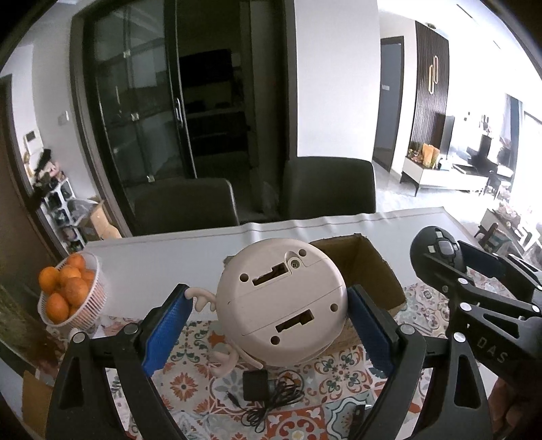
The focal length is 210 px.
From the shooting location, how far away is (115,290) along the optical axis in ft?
1.39

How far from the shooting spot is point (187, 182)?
2.009 ft

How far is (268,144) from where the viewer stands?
1.46 m

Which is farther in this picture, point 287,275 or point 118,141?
point 118,141

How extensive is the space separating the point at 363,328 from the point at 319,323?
0.02 meters

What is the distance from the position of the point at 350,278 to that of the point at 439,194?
2.95m

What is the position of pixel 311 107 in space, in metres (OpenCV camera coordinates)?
(0.270, -0.771, 1.123)

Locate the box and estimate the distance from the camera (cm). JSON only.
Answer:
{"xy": [372, 270], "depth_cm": 31.2}

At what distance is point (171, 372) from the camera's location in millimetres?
287

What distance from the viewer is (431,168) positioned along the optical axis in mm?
1889

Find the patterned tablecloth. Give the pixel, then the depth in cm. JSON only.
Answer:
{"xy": [338, 372], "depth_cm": 28.6}

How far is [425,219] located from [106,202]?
205.1cm

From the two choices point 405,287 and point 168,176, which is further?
point 168,176

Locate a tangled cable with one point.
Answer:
(257, 389)

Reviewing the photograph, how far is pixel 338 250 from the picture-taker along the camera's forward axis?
1.131 ft

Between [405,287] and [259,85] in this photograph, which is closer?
[405,287]

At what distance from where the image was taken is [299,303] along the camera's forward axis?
9.5 cm

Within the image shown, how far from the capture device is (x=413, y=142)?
2058 mm

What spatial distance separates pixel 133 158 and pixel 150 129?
0.28m

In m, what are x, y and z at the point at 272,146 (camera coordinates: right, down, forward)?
(0.032, -0.625, 1.474)
